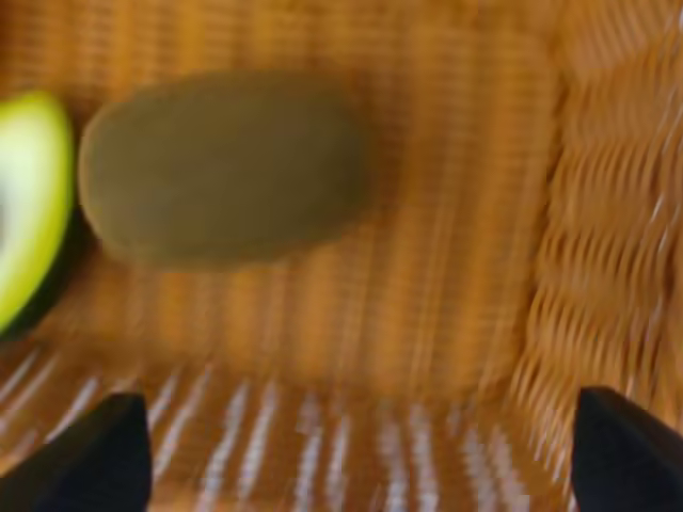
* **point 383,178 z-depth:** 9 in
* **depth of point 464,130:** 9 in
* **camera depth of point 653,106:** 7 in
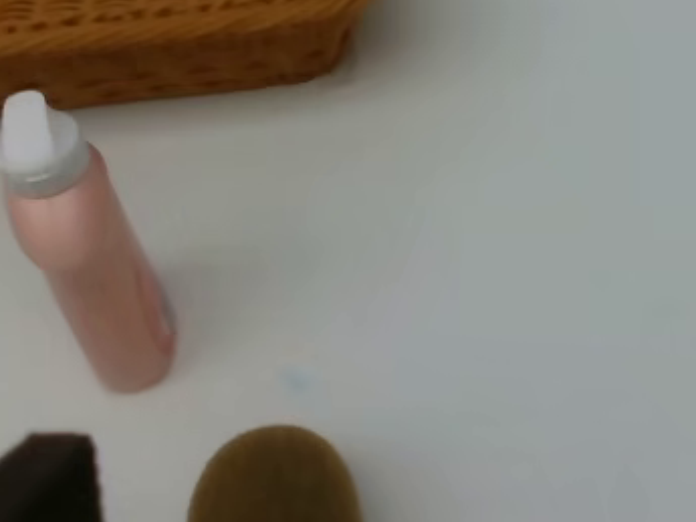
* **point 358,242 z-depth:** 19 in
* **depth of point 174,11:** 19 in
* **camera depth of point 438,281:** 18 in
